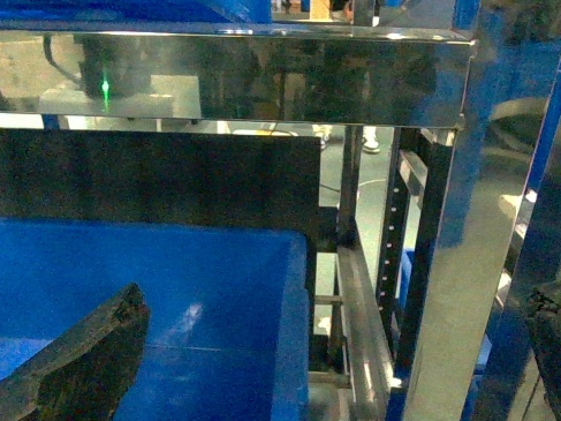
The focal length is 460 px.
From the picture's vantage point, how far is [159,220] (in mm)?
533

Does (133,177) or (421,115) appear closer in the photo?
(421,115)

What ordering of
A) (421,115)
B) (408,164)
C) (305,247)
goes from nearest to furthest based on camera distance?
(421,115), (305,247), (408,164)

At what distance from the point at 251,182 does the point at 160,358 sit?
0.243 metres

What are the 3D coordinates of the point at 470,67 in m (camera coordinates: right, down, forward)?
(0.078, -0.059, 0.186)

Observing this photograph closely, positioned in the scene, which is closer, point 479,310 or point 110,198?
point 479,310

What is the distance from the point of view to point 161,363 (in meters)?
0.556

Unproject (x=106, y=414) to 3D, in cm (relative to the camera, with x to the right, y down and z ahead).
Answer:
(-3.2, 3.7, 8.7)

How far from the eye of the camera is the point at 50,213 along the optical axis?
0.545m

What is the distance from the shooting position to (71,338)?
0.267 feet

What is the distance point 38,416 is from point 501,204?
20.9 cm

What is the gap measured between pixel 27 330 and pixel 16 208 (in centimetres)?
16.0

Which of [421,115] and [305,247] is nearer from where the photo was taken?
[421,115]

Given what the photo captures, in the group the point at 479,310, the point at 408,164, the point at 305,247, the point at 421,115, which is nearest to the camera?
the point at 421,115

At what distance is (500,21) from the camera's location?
0.177m

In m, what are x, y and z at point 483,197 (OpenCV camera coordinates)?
(0.096, -0.006, 0.216)

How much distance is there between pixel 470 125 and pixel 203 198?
36.3cm

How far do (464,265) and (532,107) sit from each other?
0.085m

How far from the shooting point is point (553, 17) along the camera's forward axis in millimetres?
175

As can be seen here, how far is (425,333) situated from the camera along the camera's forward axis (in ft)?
0.842

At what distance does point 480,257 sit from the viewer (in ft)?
0.765

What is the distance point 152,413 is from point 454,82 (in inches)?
18.15

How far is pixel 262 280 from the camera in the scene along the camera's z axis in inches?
20.77
